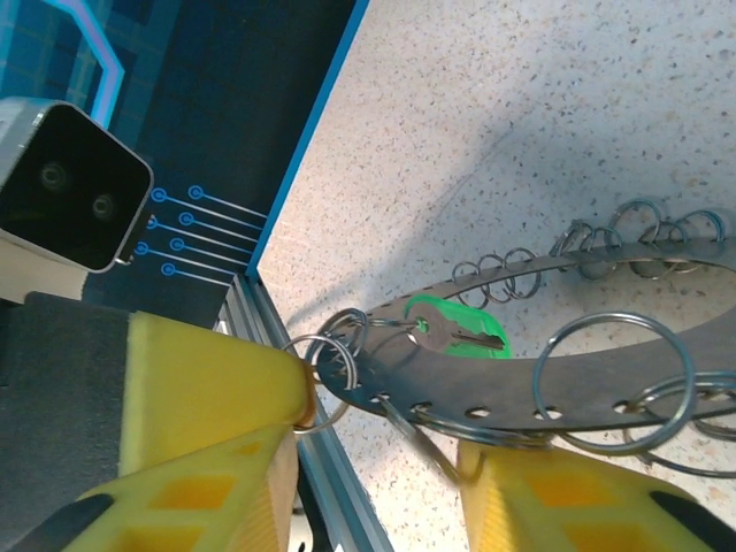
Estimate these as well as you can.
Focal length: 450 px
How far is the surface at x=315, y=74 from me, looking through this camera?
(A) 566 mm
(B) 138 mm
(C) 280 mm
A
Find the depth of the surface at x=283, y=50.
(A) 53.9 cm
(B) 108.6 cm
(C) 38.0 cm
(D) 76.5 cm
A
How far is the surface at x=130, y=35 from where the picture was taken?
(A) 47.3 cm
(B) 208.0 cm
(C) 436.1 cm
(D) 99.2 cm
A
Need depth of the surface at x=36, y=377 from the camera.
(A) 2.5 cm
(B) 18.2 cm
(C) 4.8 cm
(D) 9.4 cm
D
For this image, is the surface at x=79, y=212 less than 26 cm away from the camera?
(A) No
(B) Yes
B
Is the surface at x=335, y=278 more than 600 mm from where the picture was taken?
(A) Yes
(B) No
B
